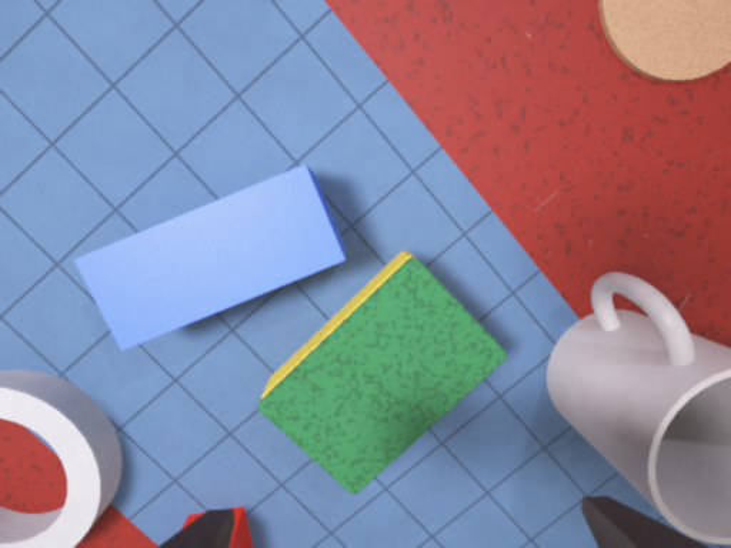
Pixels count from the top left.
The block located at [213, 257] has a depth from the camera of 20.0 centimeters.
The sponge located at [380, 373] has a depth from the camera of 22.4 centimeters.
The distance from the camera to pixel [32, 331] is 25.1 centimeters.
From where the picture was taken, pixel [380, 490] is about 27.6 centimeters away.
